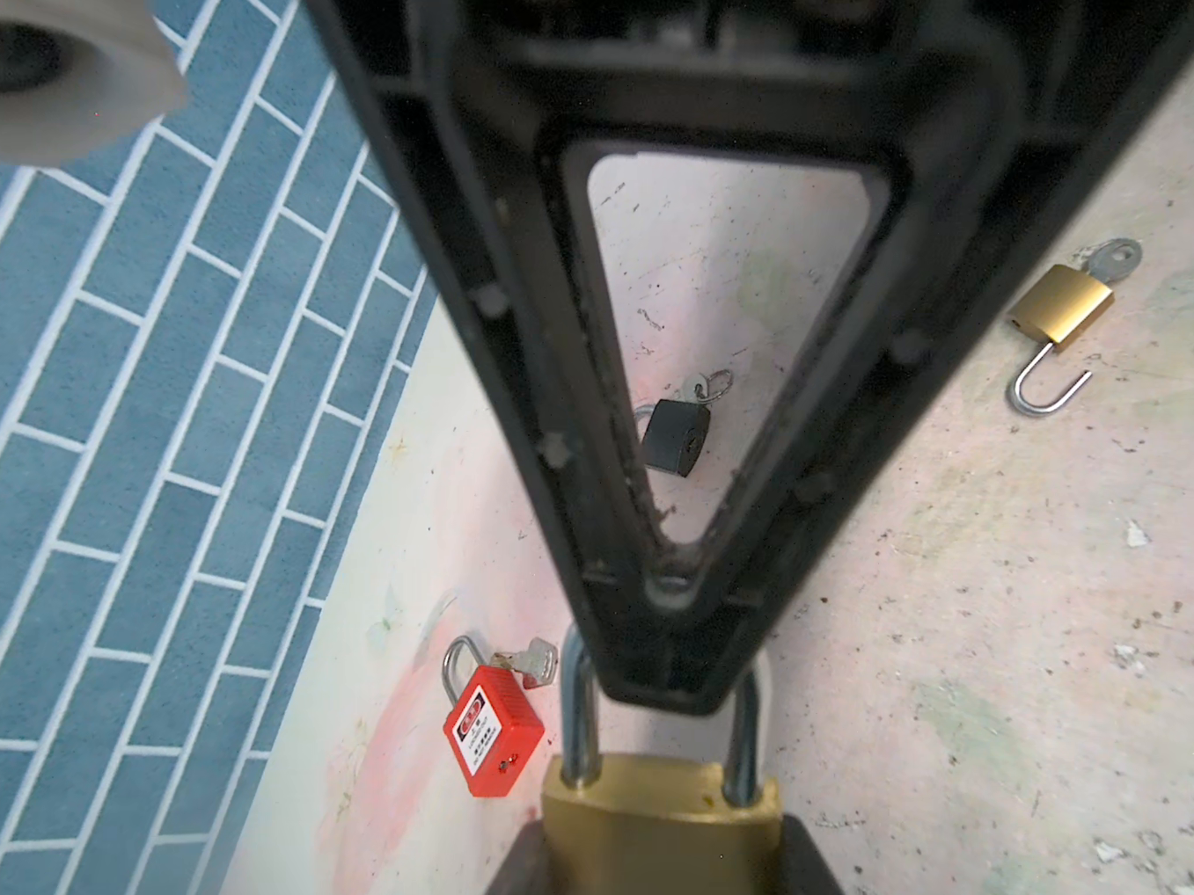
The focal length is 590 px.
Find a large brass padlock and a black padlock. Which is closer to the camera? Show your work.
Large brass padlock: at (659, 829), depth ≈ 8.4 cm
Black padlock: at (677, 429), depth ≈ 27.6 cm
Comparison: 8.4 < 27.6
Closer: large brass padlock
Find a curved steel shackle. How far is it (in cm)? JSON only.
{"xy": [583, 763], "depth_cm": 8.6}
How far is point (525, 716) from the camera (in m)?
0.28
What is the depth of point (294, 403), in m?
0.50
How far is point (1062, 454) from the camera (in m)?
0.18
